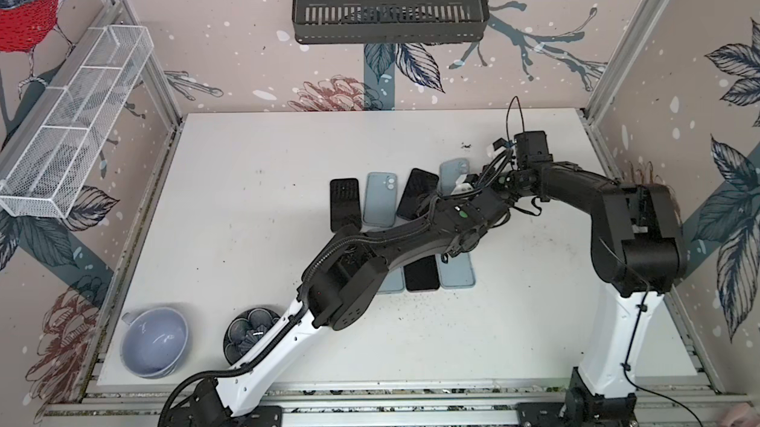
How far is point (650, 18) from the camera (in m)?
1.026
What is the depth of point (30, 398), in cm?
74.2
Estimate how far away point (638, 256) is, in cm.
55.4
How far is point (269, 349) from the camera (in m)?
0.633
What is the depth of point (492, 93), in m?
1.244
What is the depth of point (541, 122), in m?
1.238
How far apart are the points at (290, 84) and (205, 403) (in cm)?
80.7
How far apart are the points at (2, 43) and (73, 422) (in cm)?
65.9
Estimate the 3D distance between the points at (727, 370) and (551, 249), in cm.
36.1
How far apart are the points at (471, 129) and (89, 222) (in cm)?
96.0
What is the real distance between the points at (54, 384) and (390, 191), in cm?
76.2
